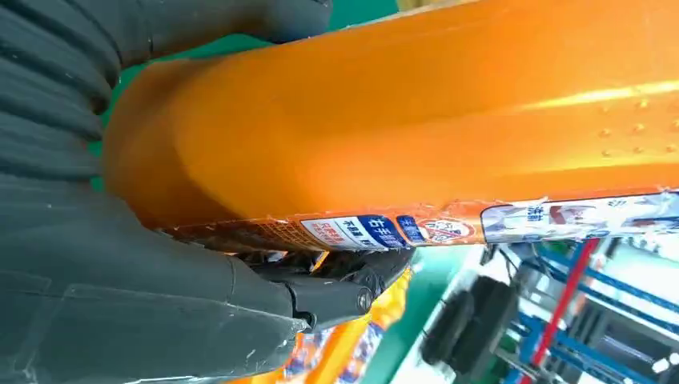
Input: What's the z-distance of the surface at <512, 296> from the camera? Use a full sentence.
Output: Measured from the camera, the surface at <512, 296> is 87.6 cm away.
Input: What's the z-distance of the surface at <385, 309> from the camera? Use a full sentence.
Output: Measured from the camera, the surface at <385, 309> is 44.3 cm away.
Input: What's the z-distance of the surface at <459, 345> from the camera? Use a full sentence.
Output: Measured from the camera, the surface at <459, 345> is 81.5 cm away.
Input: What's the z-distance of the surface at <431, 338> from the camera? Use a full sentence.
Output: Measured from the camera, the surface at <431, 338> is 77.6 cm away.
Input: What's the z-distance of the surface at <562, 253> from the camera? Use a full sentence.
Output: Measured from the camera, the surface at <562, 253> is 242.8 cm away.
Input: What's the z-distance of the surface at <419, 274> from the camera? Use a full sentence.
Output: Measured from the camera, the surface at <419, 274> is 64.5 cm away.
